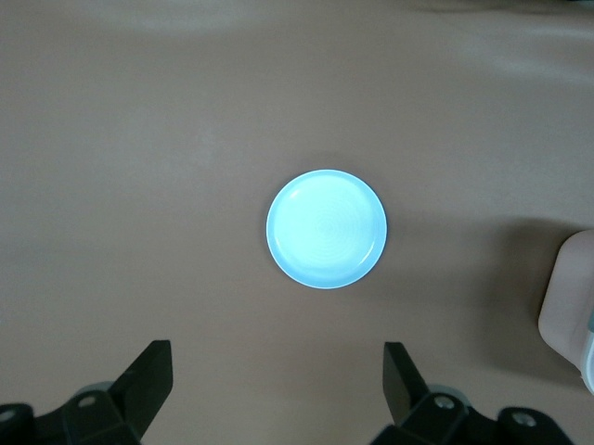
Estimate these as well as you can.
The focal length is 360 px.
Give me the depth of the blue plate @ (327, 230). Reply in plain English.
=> Measured from the camera, the blue plate @ (327, 230) is 0.572 metres away.
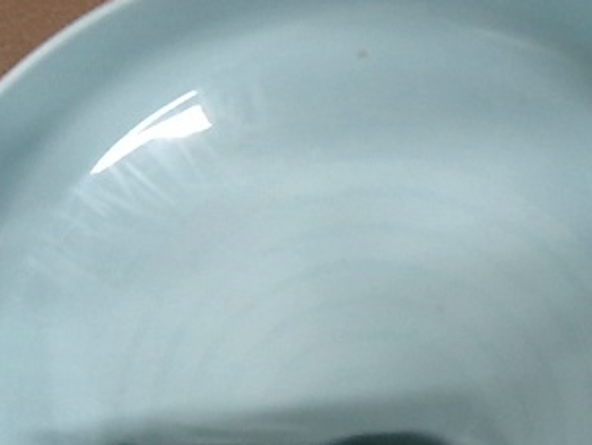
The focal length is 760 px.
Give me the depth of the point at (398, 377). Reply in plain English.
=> Measured from the camera, the point at (398, 377) is 0.143 metres away.
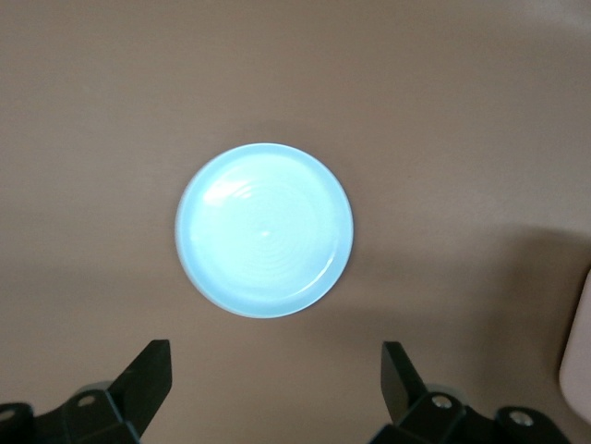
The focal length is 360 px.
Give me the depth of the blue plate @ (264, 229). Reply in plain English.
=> Measured from the camera, the blue plate @ (264, 229) is 0.395 metres away.
